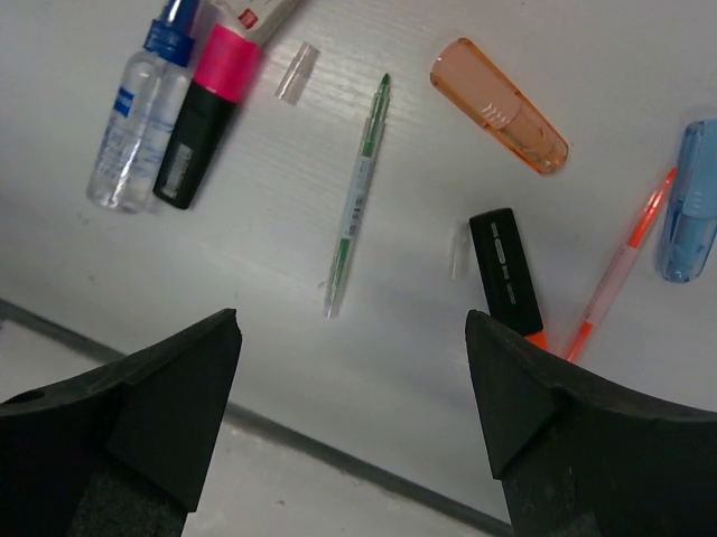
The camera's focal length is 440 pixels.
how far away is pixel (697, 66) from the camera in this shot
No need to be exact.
About 217 millimeters.

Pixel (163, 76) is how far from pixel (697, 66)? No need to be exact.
About 275 millimeters.

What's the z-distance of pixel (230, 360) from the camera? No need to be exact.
About 139 millimeters.

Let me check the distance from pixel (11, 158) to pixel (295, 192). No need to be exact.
About 191 millimeters.

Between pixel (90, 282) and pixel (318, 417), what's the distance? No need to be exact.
About 182 millimeters.

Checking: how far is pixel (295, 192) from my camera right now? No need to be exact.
About 262 millimeters.

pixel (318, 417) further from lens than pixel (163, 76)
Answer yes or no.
Yes.

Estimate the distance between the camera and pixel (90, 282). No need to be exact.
About 299 millimeters.

